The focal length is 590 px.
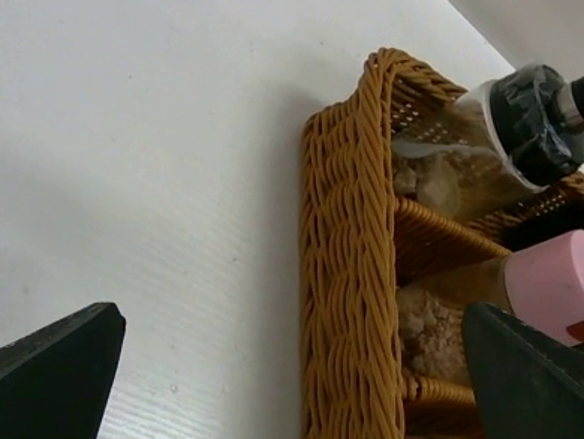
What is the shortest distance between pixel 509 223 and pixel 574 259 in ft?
0.670

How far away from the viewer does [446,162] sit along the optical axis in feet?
1.029

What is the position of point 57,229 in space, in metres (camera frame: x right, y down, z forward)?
(-0.091, 0.004, 0.230)

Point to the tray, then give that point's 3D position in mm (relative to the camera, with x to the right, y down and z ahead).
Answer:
(357, 334), at (27, 48, 242)

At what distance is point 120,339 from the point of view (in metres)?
0.153

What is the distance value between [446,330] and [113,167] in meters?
0.177

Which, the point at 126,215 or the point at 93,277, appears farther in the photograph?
the point at 126,215

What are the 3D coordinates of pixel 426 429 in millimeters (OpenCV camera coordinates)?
(68, 106, 288)

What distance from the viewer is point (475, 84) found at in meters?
0.515

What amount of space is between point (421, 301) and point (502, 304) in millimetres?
50

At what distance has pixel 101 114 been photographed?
10.40 inches

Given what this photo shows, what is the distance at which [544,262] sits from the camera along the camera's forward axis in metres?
0.244

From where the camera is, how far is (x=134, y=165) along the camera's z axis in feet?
0.866

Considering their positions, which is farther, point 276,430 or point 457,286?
point 457,286

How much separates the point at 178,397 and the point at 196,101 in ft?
0.491

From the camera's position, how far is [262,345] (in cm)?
26.7

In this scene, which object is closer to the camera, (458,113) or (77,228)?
(77,228)

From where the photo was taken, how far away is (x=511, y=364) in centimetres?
11.2
